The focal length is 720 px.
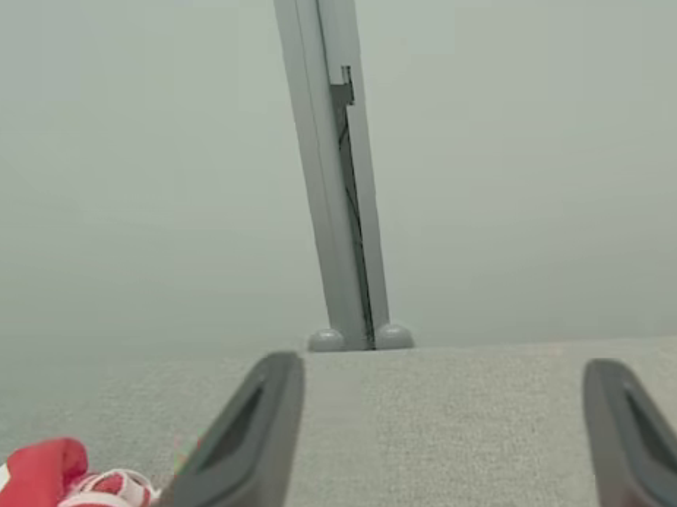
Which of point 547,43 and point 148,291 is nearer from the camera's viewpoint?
point 547,43

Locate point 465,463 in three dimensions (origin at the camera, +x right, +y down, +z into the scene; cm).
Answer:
(5.6, 9.4, 30.9)

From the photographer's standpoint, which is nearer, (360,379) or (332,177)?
(360,379)

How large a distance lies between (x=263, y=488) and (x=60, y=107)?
0.704 metres

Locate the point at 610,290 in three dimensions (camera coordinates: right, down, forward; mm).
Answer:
(269, 34, 681)

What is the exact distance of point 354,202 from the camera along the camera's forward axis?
72.3 cm

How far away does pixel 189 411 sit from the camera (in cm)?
39.6

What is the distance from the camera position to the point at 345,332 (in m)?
0.757

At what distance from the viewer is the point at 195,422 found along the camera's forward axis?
0.380 meters

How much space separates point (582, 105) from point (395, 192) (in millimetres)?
189

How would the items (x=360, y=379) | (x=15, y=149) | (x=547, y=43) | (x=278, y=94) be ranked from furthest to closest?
(x=15, y=149), (x=278, y=94), (x=547, y=43), (x=360, y=379)

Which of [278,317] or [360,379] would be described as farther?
[278,317]

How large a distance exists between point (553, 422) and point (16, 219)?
623mm

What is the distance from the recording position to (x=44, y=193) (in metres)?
0.760

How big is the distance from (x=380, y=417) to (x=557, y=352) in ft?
0.408

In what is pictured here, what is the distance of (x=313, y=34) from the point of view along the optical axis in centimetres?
66.3

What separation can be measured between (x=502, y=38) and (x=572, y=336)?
296 mm

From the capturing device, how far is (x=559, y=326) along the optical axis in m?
0.705

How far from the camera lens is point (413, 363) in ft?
1.396

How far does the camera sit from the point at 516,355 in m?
0.416

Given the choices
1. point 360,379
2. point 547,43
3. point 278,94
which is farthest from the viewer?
point 278,94

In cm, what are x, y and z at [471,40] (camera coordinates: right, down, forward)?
(11.6, -18.4, 63.3)

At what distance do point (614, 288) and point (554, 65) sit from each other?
22.1 cm
